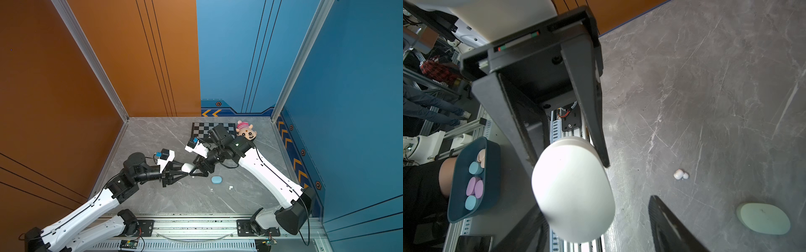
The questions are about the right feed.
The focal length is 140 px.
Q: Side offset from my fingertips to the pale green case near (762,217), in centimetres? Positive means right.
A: +26.6
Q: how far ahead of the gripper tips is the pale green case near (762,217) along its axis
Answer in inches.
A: 3.0
